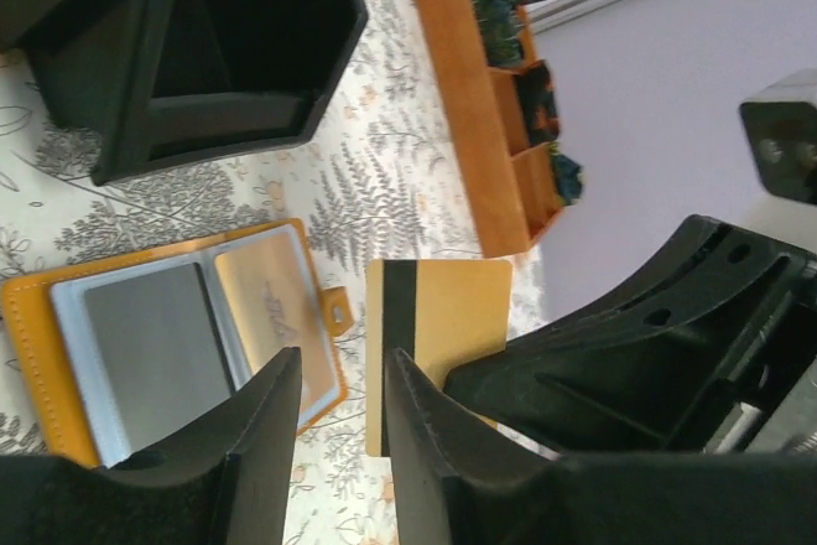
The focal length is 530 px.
How far laterally do the gripper fingers have to travel to be aligned with the tan credit card @ column 263, row 270?
left 0.039 metres
Along the viewing direction, how far away is the grey card @ column 150, row 311?
0.196 metres
Left of the end effector or right of it, where's the grey card @ column 150, row 311?
left
remaining gripper advance to the tan credit card @ column 263, row 270?
0.085 metres
